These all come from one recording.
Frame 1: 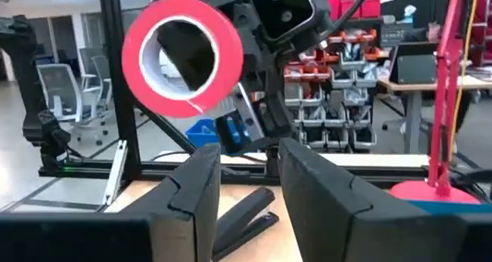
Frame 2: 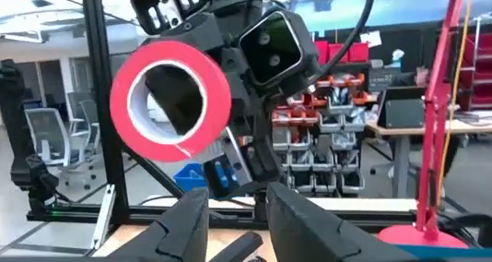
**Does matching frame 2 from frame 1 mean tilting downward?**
No.

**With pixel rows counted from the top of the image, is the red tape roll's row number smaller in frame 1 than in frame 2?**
Yes.

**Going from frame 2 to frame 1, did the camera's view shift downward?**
Yes.

